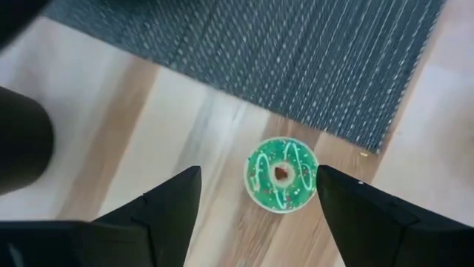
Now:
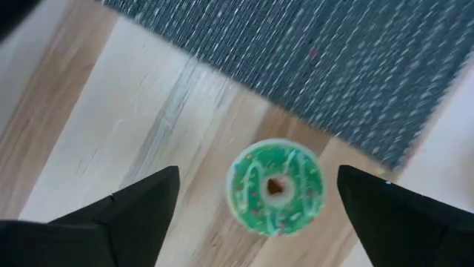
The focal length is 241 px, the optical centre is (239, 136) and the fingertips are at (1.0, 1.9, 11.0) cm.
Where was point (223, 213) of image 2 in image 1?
[244, 201]
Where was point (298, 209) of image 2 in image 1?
[298, 185]
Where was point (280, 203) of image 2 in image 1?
[285, 183]
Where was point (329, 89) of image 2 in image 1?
[313, 96]
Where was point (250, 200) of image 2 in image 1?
[262, 182]
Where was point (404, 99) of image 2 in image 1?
[374, 96]
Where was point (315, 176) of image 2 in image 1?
[308, 159]
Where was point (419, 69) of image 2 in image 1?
[381, 72]
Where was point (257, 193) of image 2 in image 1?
[266, 177]
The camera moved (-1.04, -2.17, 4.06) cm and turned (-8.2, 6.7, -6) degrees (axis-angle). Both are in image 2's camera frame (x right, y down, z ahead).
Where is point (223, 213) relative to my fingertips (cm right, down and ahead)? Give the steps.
Same point in image 1: (244, 201)
Lens distortion: small
Without the rotation = (244, 201) rotated by (8.2, -6.7, 6) degrees = (211, 164)
Shift in y = 164 − 213 = -49 px
Pixels from centre = 164 − 136 = 28 px
Depth = (focal length × move down − pixels from centre × move ahead) / shift = (241 × (-2.17) − 28 × 4.06) / (-49) = (-522.97 − 113.68) / (-49) = -636.65 / (-49) = 13.0 cm
Right of the camera = (x − centre x) × depth / focal length = (223 − 239) × 13.0 / 241 = -0.9 cm
Down from the camera = (y − centre y) × depth / focal length = (213 − 136) × 13.0 / 241 = 4.2 cm
From the fingertips = (right, down, depth) − fingertips = (-0.9, 4.2, 13.0) − (1.0, 1.9, 11.0) = (-1.9, 2.3, 2.0) cm
If I closed now, would that point be between the fingertips? no
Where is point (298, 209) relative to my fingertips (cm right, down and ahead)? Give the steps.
Same point in image 1: (298, 185)
Lens distortion: small
Without the rotation = (298, 185) rotated by (8.2, -6.7, 6) degrees = (265, 153)
Shift in y = 153 − 209 = -56 px
Pixels from centre = 153 − 136 = 17 px
Depth = (focal length × move down − pixels from centre × move ahead) / shift = (241 × (-2.17) − 17 × 4.06) / (-56) = (-522.97 − 69.02) / (-56) = -591.99 / (-56) = 10.6 cm
Right of the camera = (x − centre x) × depth / focal length = (298 − 239) × 10.6 / 241 = 2.6 cm
Down from the camera = (y − centre y) × depth / focal length = (209 − 136) × 10.6 / 241 = 3.2 cm
From the fingertips = (right, down, depth) − fingertips = (2.6, 3.2, 10.6) − (1.0, 1.9, 11.0) = (1.6, 1.3, -0.4) cm
If I closed now, would that point be between the fingertips? maybe
